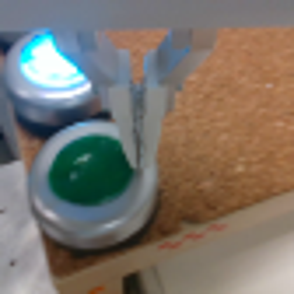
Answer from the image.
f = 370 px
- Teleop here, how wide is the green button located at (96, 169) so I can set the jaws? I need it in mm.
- about 39mm
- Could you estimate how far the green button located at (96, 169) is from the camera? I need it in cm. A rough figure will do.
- about 18cm
